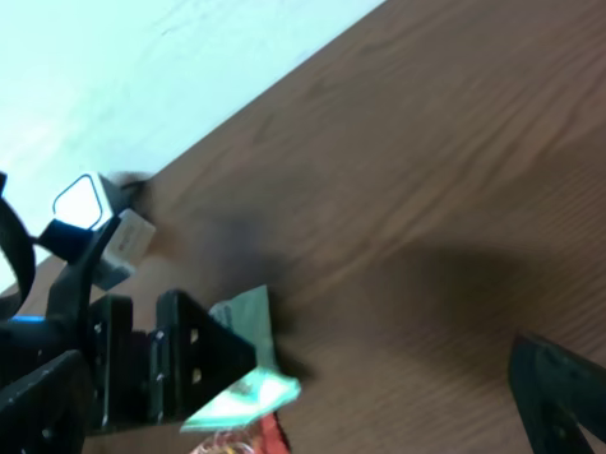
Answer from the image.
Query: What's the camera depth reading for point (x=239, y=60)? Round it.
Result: The camera is 55 cm from point (x=239, y=60).
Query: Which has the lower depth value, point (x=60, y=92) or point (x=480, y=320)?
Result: Closer: point (x=480, y=320)
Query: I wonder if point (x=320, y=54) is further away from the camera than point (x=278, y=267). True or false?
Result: True.
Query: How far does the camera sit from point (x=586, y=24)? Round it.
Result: 35 cm.
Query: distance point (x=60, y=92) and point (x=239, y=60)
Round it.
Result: Approximately 23 cm.
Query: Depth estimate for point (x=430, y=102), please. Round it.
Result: 40 cm or so.
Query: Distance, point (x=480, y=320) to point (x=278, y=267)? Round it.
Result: Around 18 cm, point to point.
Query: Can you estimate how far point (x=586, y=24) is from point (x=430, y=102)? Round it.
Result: Best guess: 14 cm.
